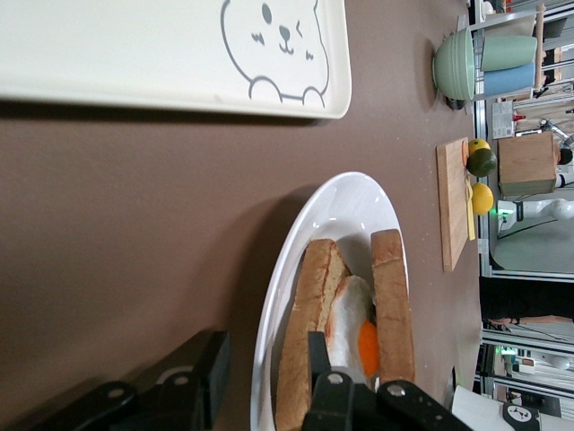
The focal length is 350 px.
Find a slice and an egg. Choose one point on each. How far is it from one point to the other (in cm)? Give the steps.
Slice: pixel (393, 310), depth ~ 19.6 cm
Egg: pixel (350, 329), depth ~ 21.0 cm
Offset in the image plane ~ 2.7 cm
Depth offset = 21.0 - 19.6 = 1.4 cm
Total distance = sqrt(offset in the image plane**2 + depth offset**2) = sqrt(2.7**2 + 1.4**2) = 3.0 cm
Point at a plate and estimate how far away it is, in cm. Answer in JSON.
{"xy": [350, 206], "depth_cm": 24.0}
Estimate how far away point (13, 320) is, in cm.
9.9
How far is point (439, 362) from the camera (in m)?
0.622
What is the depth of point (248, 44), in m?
0.186
